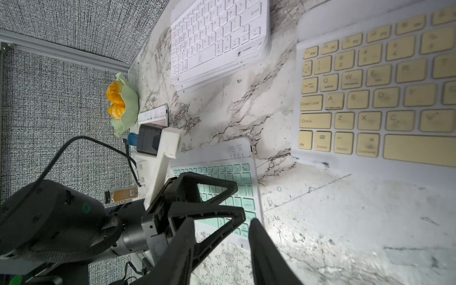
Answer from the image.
**Question:** How far should I advance the hand so its fingertips are level with the yellow keyboard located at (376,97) (cm)? Round it. Don't use digits.
**Answer:** seven centimetres

**Question:** Is the yellow keyboard to the gripper's left or to its right?
**Answer:** right

**Question:** If I want the jaws centered on the yellow keyboard vertically in the wrist view, how far up or down do I go (cm)? Round it. Don't use digits.
**Answer:** up six centimetres

